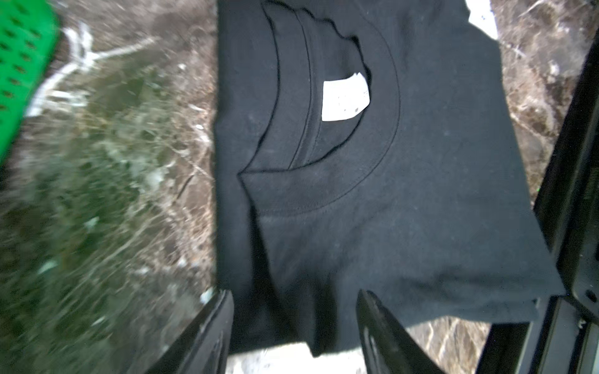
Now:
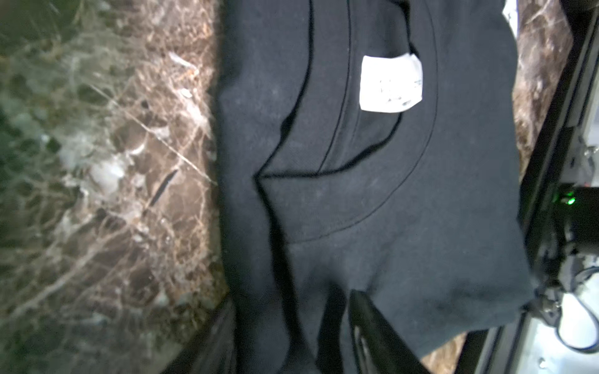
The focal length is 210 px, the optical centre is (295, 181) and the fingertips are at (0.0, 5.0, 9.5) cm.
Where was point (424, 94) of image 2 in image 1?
[379, 99]
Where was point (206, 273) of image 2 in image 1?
[211, 246]
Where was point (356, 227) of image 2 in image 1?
[322, 210]
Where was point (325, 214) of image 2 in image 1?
[292, 198]
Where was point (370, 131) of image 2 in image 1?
[331, 136]
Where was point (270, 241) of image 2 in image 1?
[251, 218]
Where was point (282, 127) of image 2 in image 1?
[259, 141]
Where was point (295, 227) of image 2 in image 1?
[265, 205]
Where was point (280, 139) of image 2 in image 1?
[257, 148]
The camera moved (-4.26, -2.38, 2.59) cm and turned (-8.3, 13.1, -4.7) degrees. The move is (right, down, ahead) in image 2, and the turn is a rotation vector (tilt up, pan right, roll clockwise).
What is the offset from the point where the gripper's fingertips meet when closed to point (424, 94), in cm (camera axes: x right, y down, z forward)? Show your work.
In image 1: (379, 99)
Lens distortion: small
With the camera's turn undone = (379, 99) rotated by (8.3, -13.1, 4.7) degrees = (338, 74)
Disparity in x = 338 - 424 = -86 px
Pixels from centre = 338 - 295 = 43 px
Depth = (focal length * move right - pixels from centre * move ahead) / disparity = (210 * (-4.26) - 43 * 2.59) / (-86) = (-894.6 - 111.37) / (-86) = -1005.97 / (-86) = 11.7 cm
Right of the camera: about 7.2 cm
Down from the camera: about -4.6 cm
From the fingertips = (right, down, depth) - fingertips = (7.2, -4.6, 11.7) - (0.0, 5.0, 9.5) = (7.2, -9.6, 2.2) cm
Between the fingers? no
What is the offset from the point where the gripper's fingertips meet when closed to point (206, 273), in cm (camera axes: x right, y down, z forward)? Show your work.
In image 1: (211, 246)
Lens distortion: small
With the camera's turn undone = (211, 246) rotated by (8.3, -13.1, 4.7) degrees = (148, 210)
Disparity in y = 210 - 273 = -63 px
Pixels from centre = 210 - 181 = 29 px
Depth = (focal length * move down - pixels from centre * move ahead) / disparity = (210 * (-2.38) - 29 * 2.59) / (-63) = (-499.8 - 75.11) / (-63) = -574.91 / (-63) = 9.1 cm
Right of the camera: about -3.9 cm
Down from the camera: about 3.7 cm
From the fingertips = (right, down, depth) - fingertips = (-3.9, 3.7, 9.1) - (0.0, 5.0, 9.5) = (-3.9, -1.3, -0.4) cm
Between the fingers? maybe
